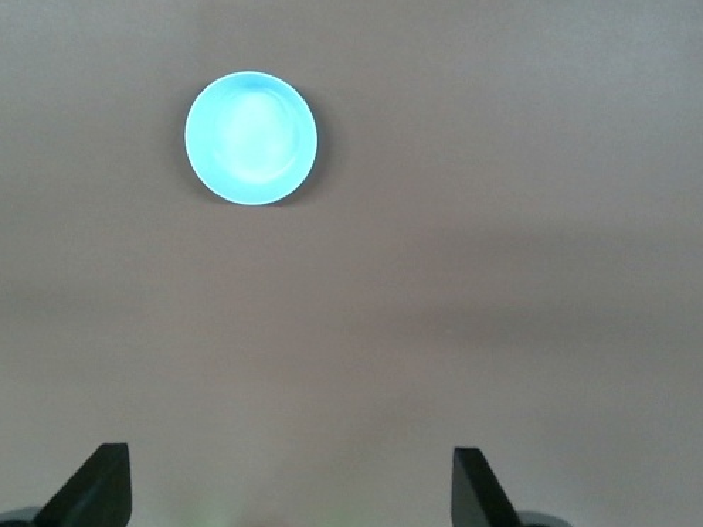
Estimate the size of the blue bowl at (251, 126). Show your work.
True size ≈ 12.1 cm
Opposite edges: (251, 71), (251, 204)
Apparent size = 204 - 71 = 133 px
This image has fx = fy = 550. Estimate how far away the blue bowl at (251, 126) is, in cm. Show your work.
Distance from the camera = focal length * true size / apparent size = 550 * 12.1 / 133 = 50.0 cm
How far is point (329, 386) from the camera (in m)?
0.620
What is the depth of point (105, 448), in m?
0.143
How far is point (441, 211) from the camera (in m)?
0.567
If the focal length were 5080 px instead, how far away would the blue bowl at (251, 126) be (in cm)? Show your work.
Distance from the camera = focal length * true size / apparent size = 5080 * 12.1 / 133 = 462.2 cm
